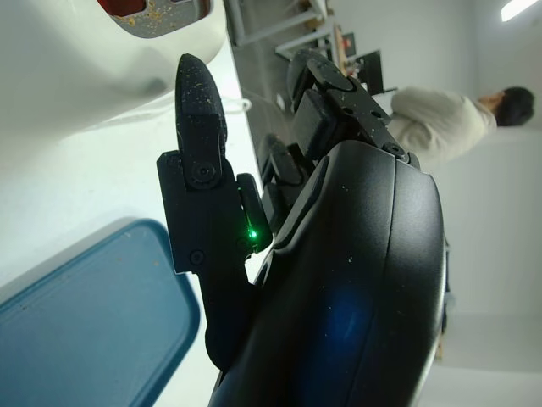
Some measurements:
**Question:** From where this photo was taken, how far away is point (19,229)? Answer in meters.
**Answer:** 0.173 m

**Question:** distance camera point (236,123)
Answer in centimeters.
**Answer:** 48.9 cm

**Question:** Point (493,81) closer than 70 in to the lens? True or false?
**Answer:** false

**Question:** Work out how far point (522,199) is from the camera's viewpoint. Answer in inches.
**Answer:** 120.3 in

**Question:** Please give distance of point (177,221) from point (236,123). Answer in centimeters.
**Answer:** 44.4 cm

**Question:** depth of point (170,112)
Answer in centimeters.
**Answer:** 32.5 cm

